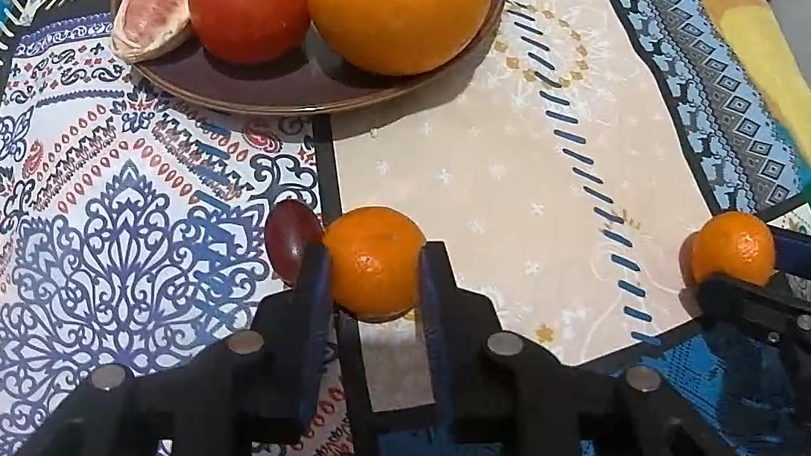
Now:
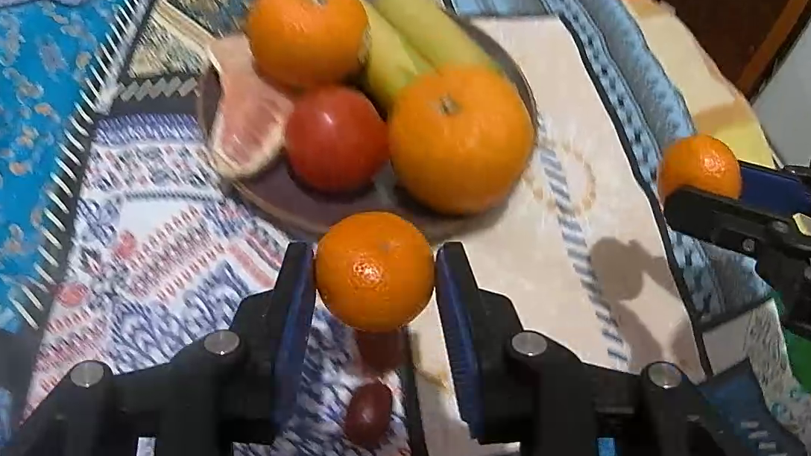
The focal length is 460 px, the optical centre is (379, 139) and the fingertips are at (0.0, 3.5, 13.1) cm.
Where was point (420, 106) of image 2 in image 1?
out of view
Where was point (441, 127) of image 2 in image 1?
out of view
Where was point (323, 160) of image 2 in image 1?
[230, 25]
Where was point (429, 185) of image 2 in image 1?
[358, 41]
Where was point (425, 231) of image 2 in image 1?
[361, 102]
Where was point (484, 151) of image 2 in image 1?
out of view
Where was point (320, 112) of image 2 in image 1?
out of view
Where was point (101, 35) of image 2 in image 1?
out of view
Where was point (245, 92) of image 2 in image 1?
out of view
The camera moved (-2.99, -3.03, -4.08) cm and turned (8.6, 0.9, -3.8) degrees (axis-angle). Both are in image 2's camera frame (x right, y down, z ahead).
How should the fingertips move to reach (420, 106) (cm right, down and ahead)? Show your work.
In image 1: out of view, so can't triangulate
Depth: about 19.4 cm
Right of the camera = (x - centre x) * depth / focal length = (420 - 379) * 19.4 / 460 = 1.7 cm
Down from the camera = (y - centre y) * depth / focal length = (106 - 139) * 19.4 / 460 = -1.4 cm
From the fingertips = (right, down, depth) - fingertips = (1.7, -1.4, 19.4) - (0.0, 3.5, 13.1) = (1.7, -4.9, 6.3) cm
Would the fingertips close on that exact spot? no
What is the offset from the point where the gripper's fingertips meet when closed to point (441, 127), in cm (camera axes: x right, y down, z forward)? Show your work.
In image 1: out of view, so can't triangulate
Depth: about 18.6 cm
Right of the camera = (x - centre x) * depth / focal length = (441 - 379) * 18.6 / 460 = 2.5 cm
Down from the camera = (y - centre y) * depth / focal length = (127 - 139) * 18.6 / 460 = -0.5 cm
From the fingertips = (right, down, depth) - fingertips = (2.5, -0.5, 18.6) - (0.0, 3.5, 13.1) = (2.5, -4.0, 5.5) cm
Would the fingertips close on that exact spot? no
